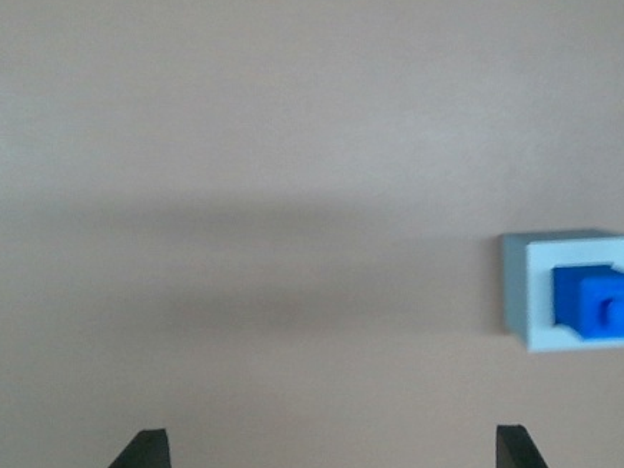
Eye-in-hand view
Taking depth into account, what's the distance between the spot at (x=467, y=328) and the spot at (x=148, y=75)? Best guess: 38 centimeters.
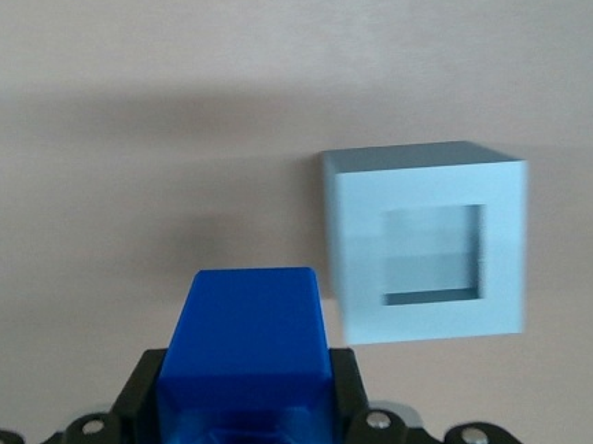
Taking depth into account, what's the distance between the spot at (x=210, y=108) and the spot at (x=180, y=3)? Best guess: 6 centimeters.
